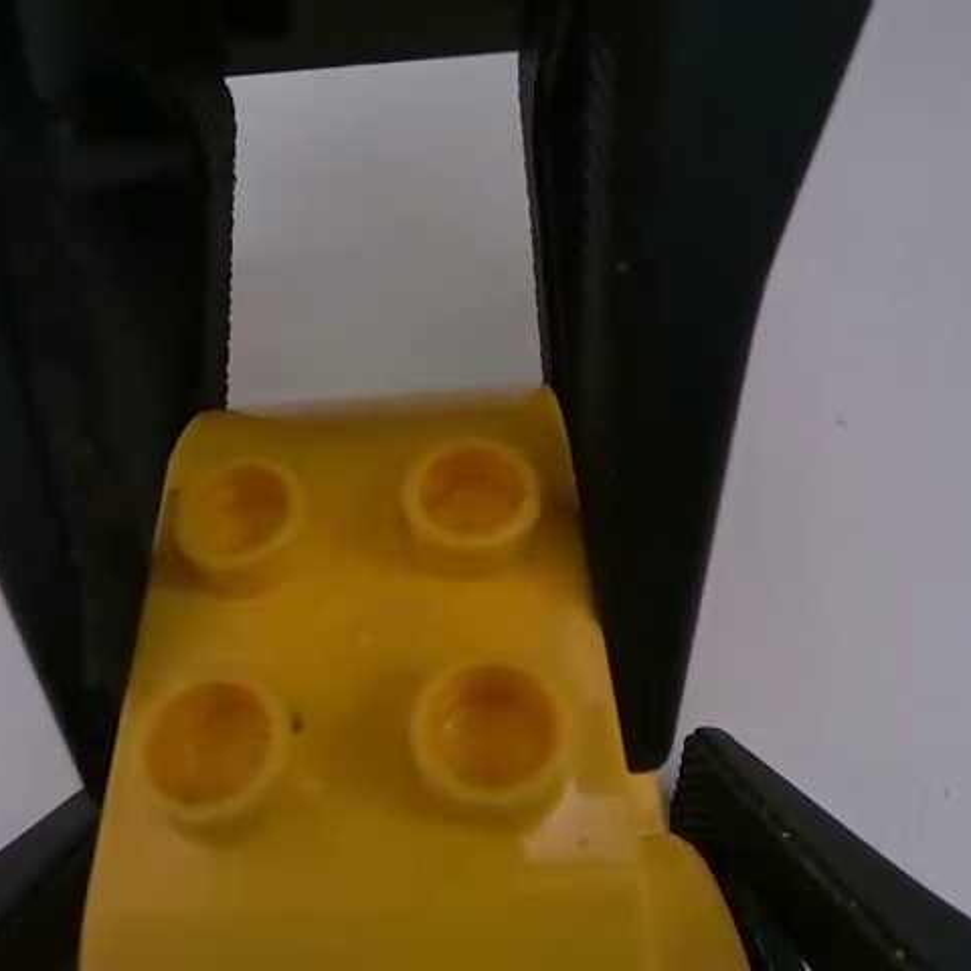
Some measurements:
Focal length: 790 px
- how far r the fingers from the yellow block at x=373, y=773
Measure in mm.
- 50 millimeters.
